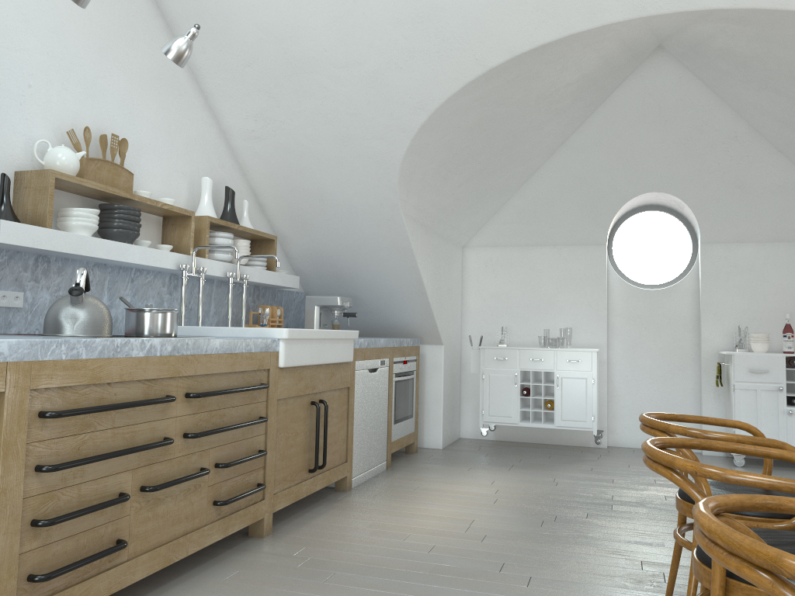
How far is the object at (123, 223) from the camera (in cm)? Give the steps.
Opposite edges: (99, 222), (141, 224)
Real size: about 21.9 cm
Apparent size = sqrt((141 - 99)^2 + (224 - 222)^2) = 42 px
Focal length: about 690 px
Distance from the camera = focal length * real size / apparent size = 690 * 21.9 / 42 = 359.8 cm
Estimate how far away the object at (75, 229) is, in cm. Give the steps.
Opposite edges: (56, 223), (96, 231)
Real size: about 19.1 cm
Apparent size = sqrt((96 - 56)^2 + (231 - 223)^2) = 41 px
Distance from the camera = focal length * real size / apparent size = 690 * 19.1 / 41 = 321.4 cm
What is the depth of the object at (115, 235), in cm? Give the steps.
Opposite edges: (96, 231), (137, 237)
Real size: about 21.4 cm
Apparent size = sqrt((137 - 96)^2 + (237 - 231)^2) = 41 px
Distance from the camera = focal length * real size / apparent size = 690 * 21.4 / 41 = 360.1 cm
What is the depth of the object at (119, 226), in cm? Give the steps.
Opposite edges: (99, 223), (140, 229)
Real size: about 21.5 cm
Apparent size = sqrt((140 - 99)^2 + (229 - 223)^2) = 41 px
Distance from the camera = focal length * real size / apparent size = 690 * 21.5 / 41 = 361.8 cm
